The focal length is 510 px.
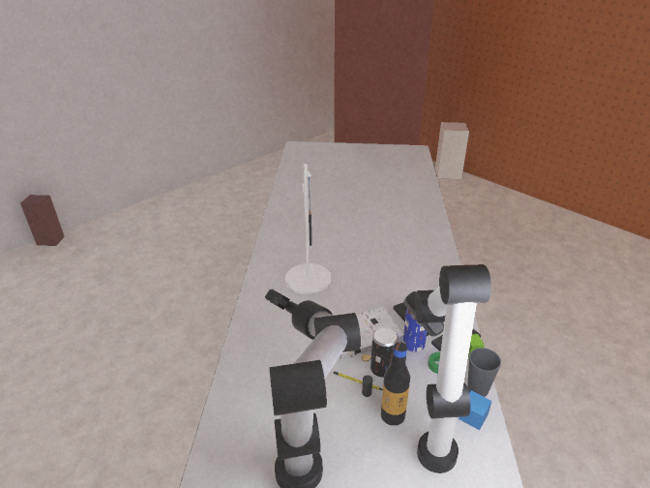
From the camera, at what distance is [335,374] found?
1326mm

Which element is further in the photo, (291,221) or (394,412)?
(291,221)

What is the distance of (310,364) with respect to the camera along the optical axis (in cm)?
82.7

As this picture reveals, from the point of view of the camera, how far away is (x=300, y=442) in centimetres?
97.4

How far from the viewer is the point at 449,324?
0.910 metres

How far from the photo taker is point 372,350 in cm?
128.8

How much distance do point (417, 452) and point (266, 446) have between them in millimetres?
341

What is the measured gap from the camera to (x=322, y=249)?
1.809 meters

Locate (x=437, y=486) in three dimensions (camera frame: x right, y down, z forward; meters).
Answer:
(0.241, 0.518, 1.066)

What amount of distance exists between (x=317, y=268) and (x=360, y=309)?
0.232 meters

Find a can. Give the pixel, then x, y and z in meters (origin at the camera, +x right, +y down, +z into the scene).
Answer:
(382, 350), at (0.144, 0.265, 1.257)

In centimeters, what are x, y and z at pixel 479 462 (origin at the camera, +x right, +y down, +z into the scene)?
(34.5, 48.8, 111.0)

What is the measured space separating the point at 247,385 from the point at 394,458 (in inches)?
16.27

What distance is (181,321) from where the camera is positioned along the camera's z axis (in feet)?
8.082

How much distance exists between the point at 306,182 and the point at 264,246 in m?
0.443

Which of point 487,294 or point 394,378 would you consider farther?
point 394,378

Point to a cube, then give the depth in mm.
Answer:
(477,411), 1158 mm

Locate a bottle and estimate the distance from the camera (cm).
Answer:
(396,387), 112.0 cm

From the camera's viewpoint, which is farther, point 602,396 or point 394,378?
point 602,396

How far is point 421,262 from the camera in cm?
173.6

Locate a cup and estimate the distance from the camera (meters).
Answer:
(481, 377), 1.204 meters
